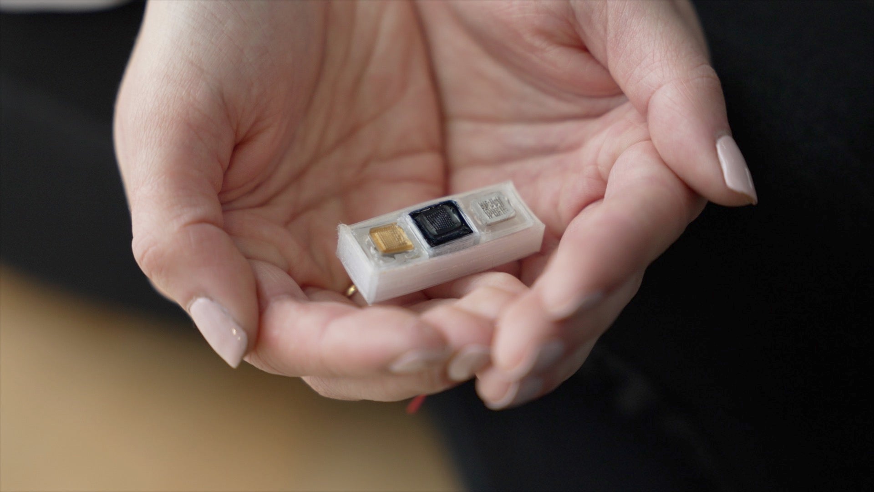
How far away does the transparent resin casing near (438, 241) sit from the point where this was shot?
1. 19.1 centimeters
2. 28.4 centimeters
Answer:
1. 19.1 centimeters
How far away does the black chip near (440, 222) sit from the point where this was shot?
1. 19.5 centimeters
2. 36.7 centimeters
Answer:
1. 19.5 centimeters
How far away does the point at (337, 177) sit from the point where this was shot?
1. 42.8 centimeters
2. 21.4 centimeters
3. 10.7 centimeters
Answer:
2. 21.4 centimeters
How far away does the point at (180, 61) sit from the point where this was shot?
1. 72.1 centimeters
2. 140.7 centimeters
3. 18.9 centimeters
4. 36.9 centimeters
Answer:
3. 18.9 centimeters
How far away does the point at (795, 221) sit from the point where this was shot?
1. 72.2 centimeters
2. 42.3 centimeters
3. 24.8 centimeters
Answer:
3. 24.8 centimeters
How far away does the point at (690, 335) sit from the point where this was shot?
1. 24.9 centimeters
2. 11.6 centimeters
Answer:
1. 24.9 centimeters
